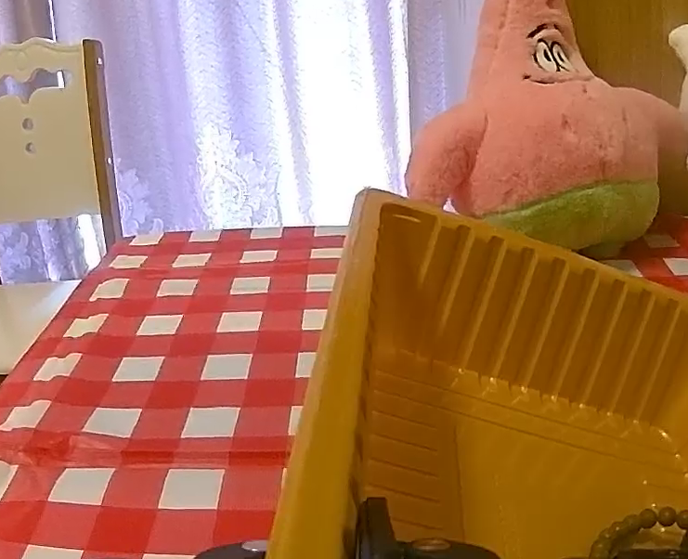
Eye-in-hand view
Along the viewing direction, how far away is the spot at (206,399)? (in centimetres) 37.0 centimeters.
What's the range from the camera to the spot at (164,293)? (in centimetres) 49.8 centimeters.
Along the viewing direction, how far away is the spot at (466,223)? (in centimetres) 30.8 centimeters.
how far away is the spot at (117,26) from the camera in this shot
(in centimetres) 134.7 centimeters.
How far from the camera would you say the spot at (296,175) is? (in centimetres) 148.1 centimeters.
